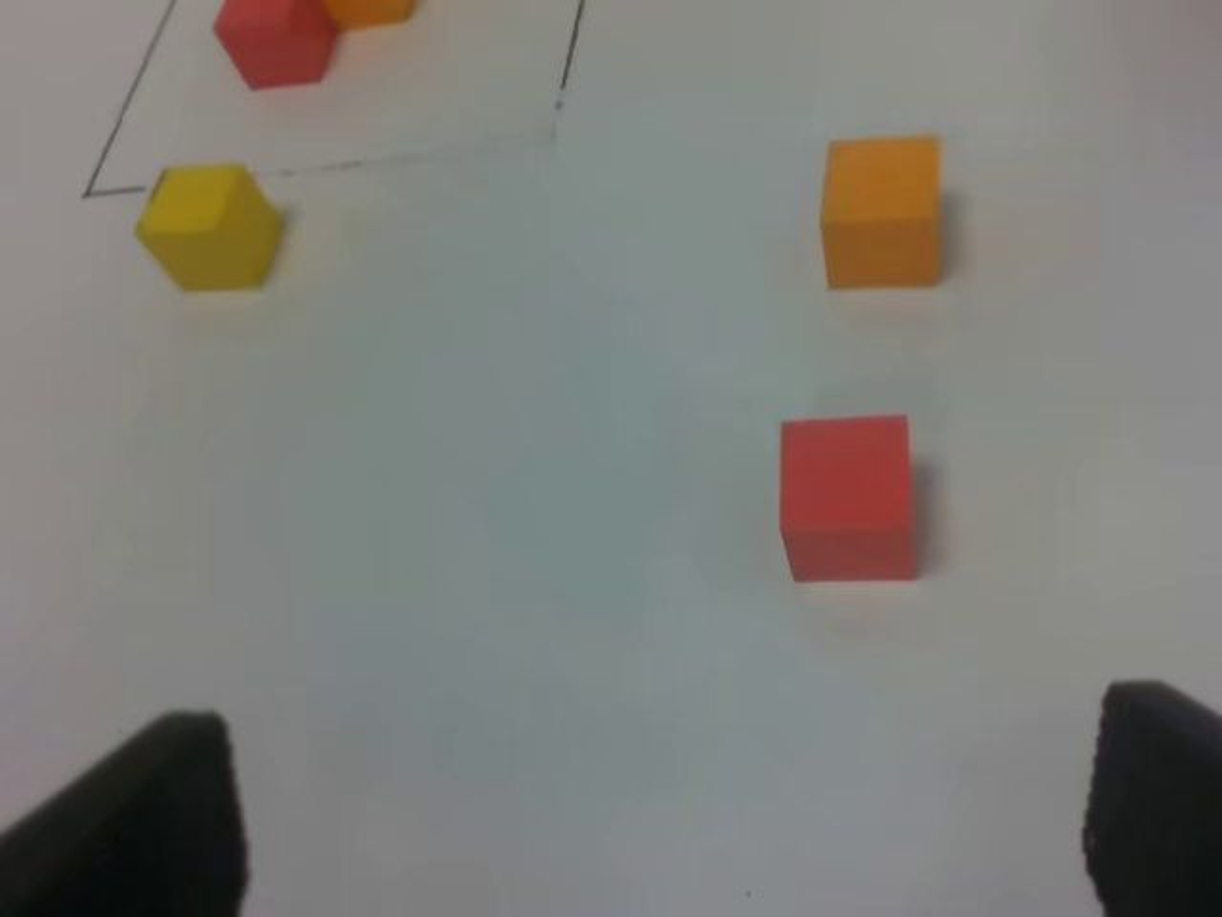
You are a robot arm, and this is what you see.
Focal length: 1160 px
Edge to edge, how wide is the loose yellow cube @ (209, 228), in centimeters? 6.1 centimeters.
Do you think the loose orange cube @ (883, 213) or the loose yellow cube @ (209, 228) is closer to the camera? The loose orange cube.
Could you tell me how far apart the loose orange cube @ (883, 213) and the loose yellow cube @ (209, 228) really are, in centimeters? 27.7 centimeters.
